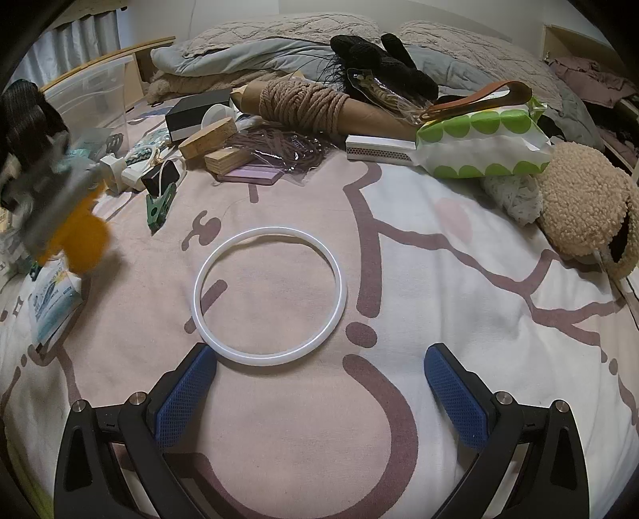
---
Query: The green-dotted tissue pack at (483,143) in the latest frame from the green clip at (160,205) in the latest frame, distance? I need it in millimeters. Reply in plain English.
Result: A straight line from the green-dotted tissue pack at (483,143) in the latest frame to the green clip at (160,205) in the latest frame would be 262 millimeters long.
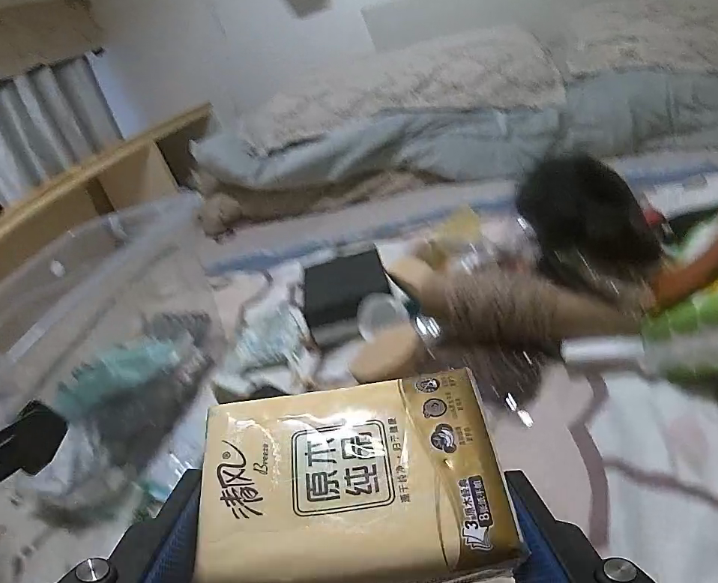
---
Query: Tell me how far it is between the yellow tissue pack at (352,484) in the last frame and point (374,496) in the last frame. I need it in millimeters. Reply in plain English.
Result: The direct distance between the yellow tissue pack at (352,484) in the last frame and point (374,496) in the last frame works out to 6 millimeters.
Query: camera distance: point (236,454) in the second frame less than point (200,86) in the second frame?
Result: Yes
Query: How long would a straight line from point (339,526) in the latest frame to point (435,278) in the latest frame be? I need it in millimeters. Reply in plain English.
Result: In the real scene, point (339,526) in the latest frame and point (435,278) in the latest frame are separated by 316 millimeters, point to point.
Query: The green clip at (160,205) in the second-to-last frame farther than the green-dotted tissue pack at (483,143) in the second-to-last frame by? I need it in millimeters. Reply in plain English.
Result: The extra depth of the green clip at (160,205) in the second-to-last frame over the green-dotted tissue pack at (483,143) in the second-to-last frame is 27 millimeters.
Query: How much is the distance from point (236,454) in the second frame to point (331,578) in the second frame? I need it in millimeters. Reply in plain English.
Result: The straight-line distance between point (236,454) in the second frame and point (331,578) in the second frame is 38 millimeters.
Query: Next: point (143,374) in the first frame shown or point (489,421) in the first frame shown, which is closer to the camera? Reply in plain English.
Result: Between point (143,374) in the first frame shown and point (489,421) in the first frame shown, the one closer to the camera is point (489,421) in the first frame shown.
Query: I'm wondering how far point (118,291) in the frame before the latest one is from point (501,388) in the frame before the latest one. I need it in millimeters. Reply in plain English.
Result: A straight line from point (501,388) in the frame before the latest one to point (118,291) in the frame before the latest one would be 229 millimeters long.
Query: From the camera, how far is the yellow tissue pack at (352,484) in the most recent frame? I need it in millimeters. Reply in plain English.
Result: The yellow tissue pack at (352,484) in the most recent frame has a depth from the camera of 93 millimeters.
